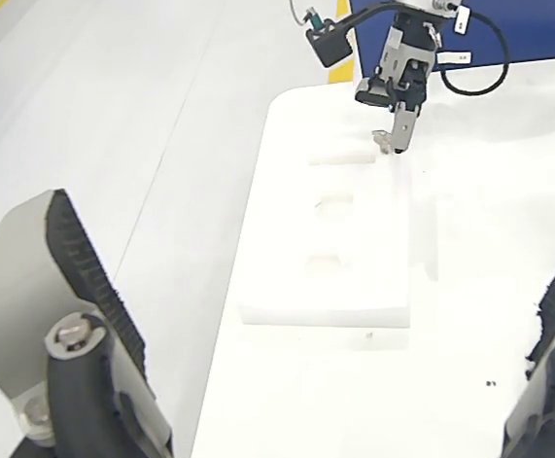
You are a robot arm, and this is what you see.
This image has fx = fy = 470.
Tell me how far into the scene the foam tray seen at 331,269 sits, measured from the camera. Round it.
The foam tray seen at 331,269 sits about 55 cm away.
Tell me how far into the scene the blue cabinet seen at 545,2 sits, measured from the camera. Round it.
The blue cabinet seen at 545,2 sits about 68 cm away.
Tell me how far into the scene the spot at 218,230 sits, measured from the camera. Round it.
The spot at 218,230 sits about 153 cm away.
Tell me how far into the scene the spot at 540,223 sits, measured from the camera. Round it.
The spot at 540,223 sits about 54 cm away.
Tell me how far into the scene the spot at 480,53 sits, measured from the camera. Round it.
The spot at 480,53 sits about 77 cm away.
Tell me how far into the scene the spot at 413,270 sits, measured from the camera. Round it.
The spot at 413,270 sits about 55 cm away.
